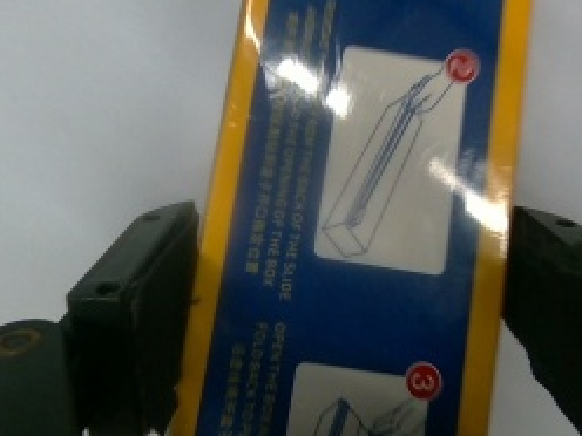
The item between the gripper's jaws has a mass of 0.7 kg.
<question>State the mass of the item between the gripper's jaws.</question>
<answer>Its mass is 0.7 kg.</answer>
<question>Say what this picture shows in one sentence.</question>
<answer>A glossy blue box with yellow-orange edges and printed instructions sits between two black gripper jaws.</answer>
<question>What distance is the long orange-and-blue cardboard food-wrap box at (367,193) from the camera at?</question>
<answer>Approx. 7.7 cm.</answer>
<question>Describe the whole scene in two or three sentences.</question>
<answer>A shiny blue box with yellow-orange borders lies at a slight tilt between the dark jaws of a gripper. Its printed face has line drawings in white panels, marked with red circles numbered 2 and 3, next to lines of English and Chinese text. The background is plain and pale, and bright reflections glare off the packaging.</answer>
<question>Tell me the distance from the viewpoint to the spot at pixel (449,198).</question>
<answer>Approx. 7.7 cm.</answer>
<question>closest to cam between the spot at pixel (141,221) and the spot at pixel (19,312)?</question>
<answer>The spot at pixel (141,221).</answer>
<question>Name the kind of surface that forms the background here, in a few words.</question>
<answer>A plain, pale grey-white surface</answer>
